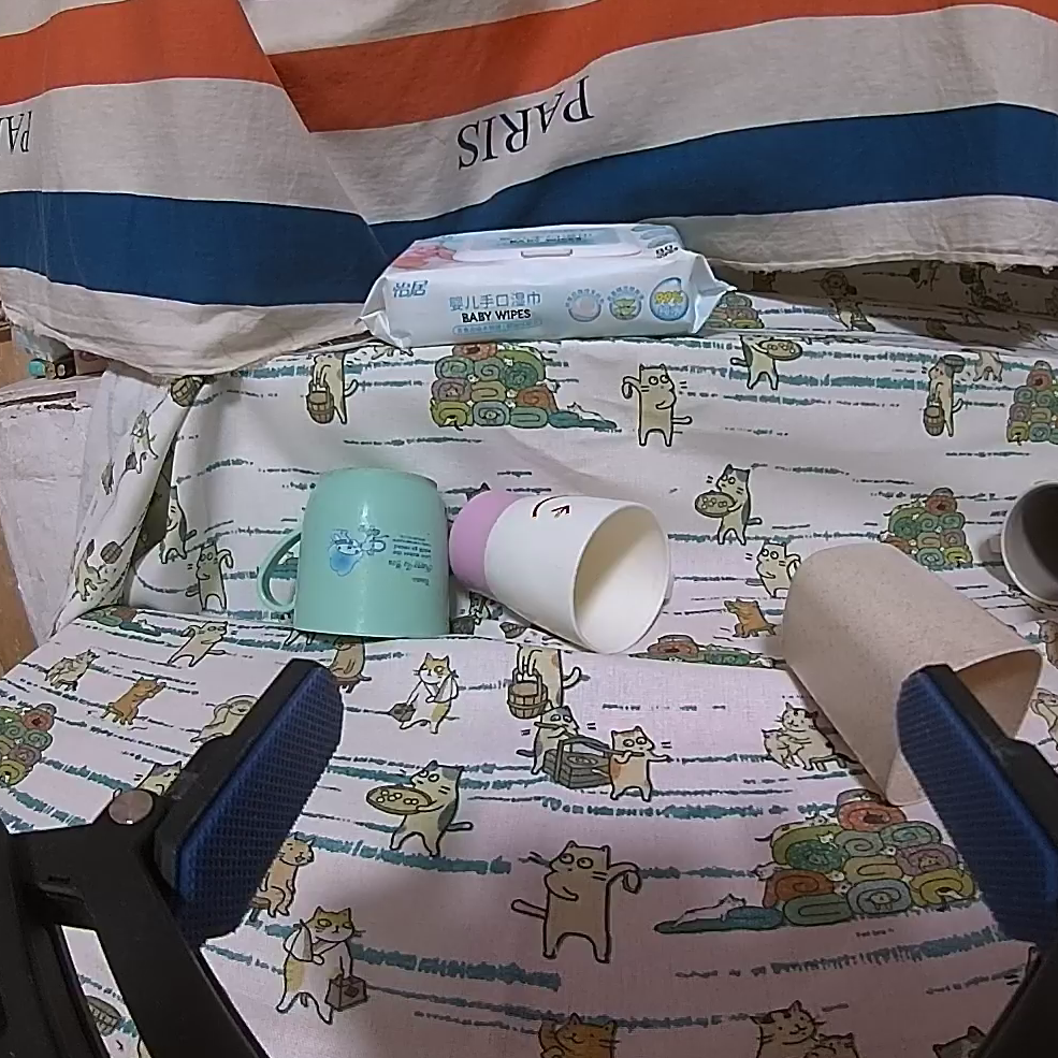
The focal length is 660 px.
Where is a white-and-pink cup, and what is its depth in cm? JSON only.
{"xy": [564, 563], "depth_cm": 30.5}
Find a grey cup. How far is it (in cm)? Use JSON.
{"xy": [1053, 536], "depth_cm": 40.1}
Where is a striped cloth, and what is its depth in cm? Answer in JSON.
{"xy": [618, 26], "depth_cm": 38.8}
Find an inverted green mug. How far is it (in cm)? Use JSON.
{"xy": [371, 558], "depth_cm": 32.1}
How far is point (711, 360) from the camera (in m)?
0.39
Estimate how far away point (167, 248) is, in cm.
32.0
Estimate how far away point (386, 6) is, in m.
0.33
